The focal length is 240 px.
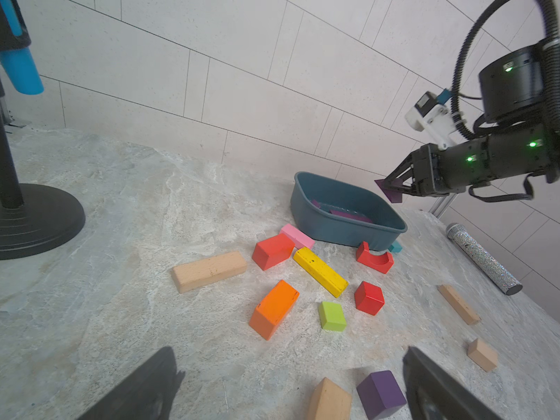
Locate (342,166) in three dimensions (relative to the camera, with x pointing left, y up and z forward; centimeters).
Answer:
(-20.5, 13.2, 75.6)

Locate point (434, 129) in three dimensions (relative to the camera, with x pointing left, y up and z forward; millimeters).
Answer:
(-235, 114, 347)

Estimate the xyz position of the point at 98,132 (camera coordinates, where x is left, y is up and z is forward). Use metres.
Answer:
(0.394, 0.157, 0.540)

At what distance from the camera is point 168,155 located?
0.55 m

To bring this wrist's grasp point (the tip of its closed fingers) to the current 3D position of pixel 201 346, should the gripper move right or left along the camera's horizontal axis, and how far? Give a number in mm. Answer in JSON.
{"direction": "left", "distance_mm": 85}

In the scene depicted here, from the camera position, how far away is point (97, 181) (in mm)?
400

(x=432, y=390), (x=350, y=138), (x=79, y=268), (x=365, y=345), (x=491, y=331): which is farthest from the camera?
(x=350, y=138)

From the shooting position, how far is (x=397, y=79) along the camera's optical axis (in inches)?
25.65

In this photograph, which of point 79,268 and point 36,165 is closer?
point 79,268

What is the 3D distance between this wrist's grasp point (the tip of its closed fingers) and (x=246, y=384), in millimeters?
173

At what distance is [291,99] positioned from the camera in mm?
608

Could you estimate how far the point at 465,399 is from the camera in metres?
0.06

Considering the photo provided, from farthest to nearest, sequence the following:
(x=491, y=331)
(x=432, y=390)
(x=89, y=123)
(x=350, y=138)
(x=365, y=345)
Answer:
(x=350, y=138)
(x=89, y=123)
(x=491, y=331)
(x=365, y=345)
(x=432, y=390)

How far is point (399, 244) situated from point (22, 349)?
62.7 centimetres

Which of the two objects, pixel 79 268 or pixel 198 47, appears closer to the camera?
pixel 79 268

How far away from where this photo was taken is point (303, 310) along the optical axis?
0.32 m

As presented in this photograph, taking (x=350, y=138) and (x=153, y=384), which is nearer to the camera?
(x=153, y=384)

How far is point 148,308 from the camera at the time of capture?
0.26m

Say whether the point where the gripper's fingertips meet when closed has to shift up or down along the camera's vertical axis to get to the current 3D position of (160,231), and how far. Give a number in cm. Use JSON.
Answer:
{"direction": "up", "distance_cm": 2.3}

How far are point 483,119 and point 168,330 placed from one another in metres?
0.44

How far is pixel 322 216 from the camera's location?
441 mm

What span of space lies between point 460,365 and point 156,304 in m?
0.43

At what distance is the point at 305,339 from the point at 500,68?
0.36 meters

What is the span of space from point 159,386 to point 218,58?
58.1cm

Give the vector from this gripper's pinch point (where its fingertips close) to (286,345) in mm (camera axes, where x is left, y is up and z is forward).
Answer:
(-3, -96, 176)

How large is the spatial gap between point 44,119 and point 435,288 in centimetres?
87.5

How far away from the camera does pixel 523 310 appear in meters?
0.55
